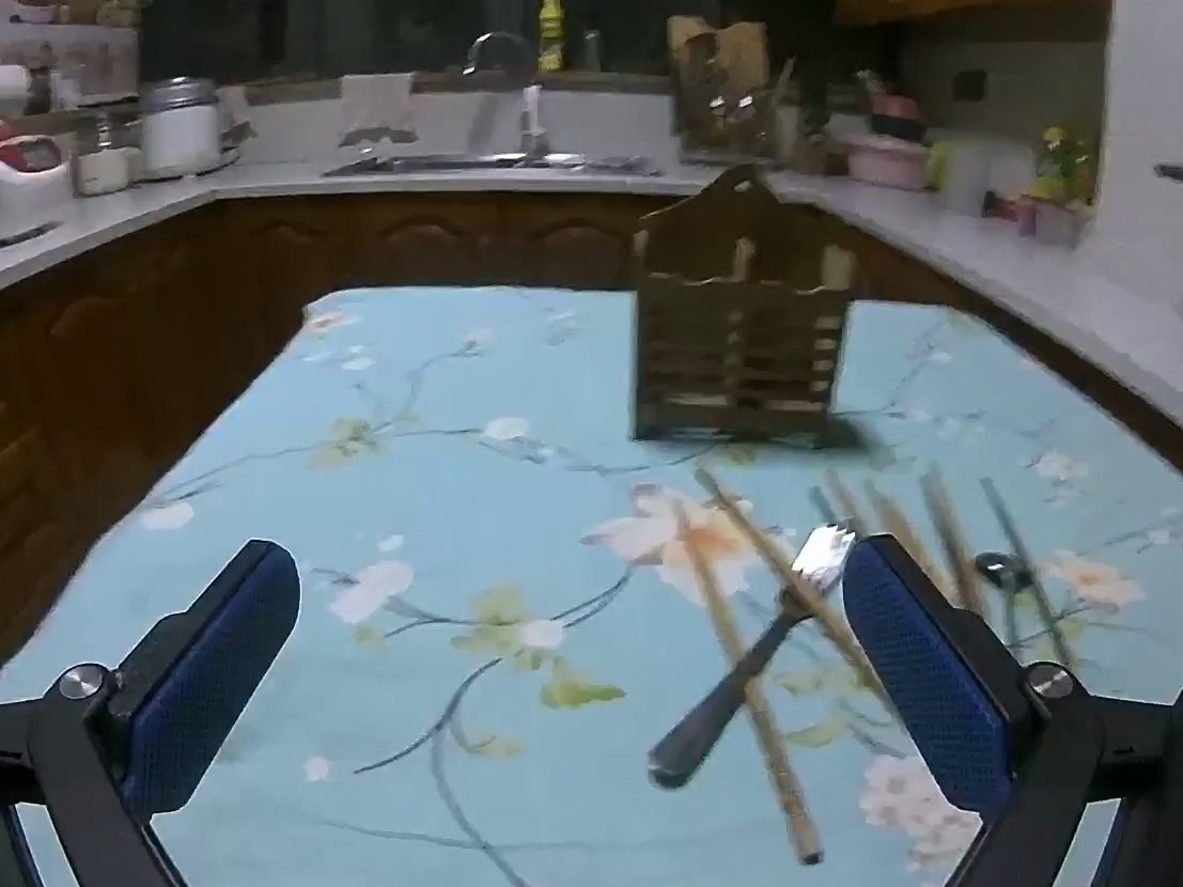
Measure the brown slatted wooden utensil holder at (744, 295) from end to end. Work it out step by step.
True size ≈ 19.3 cm
Opposite edges: (737, 436), (748, 166)
Size in the image = √((748 − 737)² + (436 − 166)²) = 270 px
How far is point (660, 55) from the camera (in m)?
1.91
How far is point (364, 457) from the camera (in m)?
0.42
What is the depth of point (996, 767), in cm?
5.3
